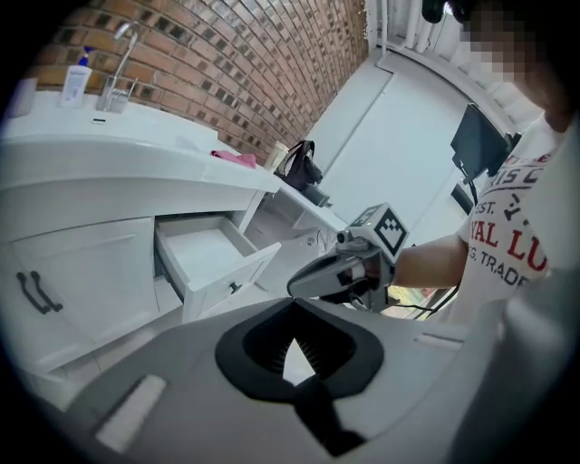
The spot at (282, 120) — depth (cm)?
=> ~115.1 cm.
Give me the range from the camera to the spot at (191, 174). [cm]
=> ~22.3 cm.
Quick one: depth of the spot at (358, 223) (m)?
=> ~0.207 m.
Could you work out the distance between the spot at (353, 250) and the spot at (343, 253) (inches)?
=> ~0.7 in.
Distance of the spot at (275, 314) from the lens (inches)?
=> ~3.1 in.
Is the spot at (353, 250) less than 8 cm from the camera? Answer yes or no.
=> No.
